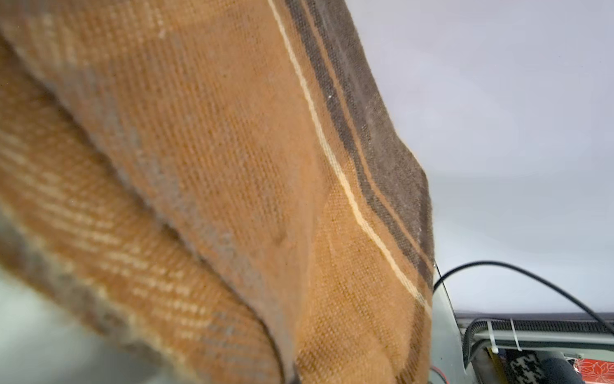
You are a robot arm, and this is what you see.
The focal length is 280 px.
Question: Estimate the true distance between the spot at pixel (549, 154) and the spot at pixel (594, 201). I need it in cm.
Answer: About 8.0 cm.

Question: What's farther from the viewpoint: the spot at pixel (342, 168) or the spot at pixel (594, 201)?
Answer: It's the spot at pixel (594, 201).

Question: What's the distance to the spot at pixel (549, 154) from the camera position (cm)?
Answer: Maybe 34.8 cm.

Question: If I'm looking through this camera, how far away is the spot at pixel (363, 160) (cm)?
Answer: 17.4 cm, roughly.

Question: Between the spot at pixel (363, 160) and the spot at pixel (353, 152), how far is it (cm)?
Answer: It's about 1.1 cm.

